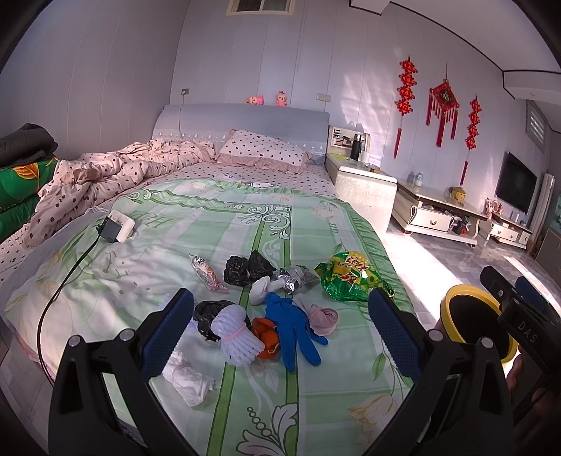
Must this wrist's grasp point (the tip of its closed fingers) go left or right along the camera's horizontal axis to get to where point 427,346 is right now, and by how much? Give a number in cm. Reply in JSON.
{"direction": "right", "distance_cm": 5.6}

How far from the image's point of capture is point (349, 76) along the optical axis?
1.98m

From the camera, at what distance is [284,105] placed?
7.148 ft

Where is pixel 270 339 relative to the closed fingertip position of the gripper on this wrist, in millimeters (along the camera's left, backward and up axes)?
(16, -150, -125)

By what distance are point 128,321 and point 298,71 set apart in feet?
8.76

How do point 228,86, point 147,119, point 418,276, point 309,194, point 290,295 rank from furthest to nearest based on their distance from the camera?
1. point 228,86
2. point 147,119
3. point 418,276
4. point 309,194
5. point 290,295

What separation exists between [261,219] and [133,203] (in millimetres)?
536

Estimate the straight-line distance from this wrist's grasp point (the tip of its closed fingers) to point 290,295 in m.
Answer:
0.31

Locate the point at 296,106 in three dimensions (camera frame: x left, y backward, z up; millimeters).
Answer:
(-176, -2213, 1398)

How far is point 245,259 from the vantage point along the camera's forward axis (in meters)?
0.45

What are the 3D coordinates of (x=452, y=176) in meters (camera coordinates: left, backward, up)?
(-2.435, -2.291, 0.734)

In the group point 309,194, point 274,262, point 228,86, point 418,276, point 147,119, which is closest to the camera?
point 274,262

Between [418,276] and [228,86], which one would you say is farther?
[228,86]

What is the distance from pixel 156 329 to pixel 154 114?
9.295 ft

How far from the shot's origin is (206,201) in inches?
32.17

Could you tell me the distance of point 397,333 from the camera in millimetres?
75

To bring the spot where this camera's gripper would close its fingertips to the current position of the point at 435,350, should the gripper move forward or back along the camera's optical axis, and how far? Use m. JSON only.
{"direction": "back", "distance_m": 0.077}

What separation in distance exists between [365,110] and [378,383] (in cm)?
263.6

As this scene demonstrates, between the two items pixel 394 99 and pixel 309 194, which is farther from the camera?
pixel 394 99

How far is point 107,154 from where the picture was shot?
111.2 centimetres

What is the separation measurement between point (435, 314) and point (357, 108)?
2.24 metres

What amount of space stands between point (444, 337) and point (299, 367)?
0.848 feet

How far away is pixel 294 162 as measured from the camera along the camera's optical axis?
171.5cm

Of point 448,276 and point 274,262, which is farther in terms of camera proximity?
point 448,276

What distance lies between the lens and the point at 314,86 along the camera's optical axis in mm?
2084

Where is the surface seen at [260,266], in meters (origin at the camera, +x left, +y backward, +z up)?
(0.047, -0.472, -0.085)

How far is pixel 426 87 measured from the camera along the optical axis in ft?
6.04
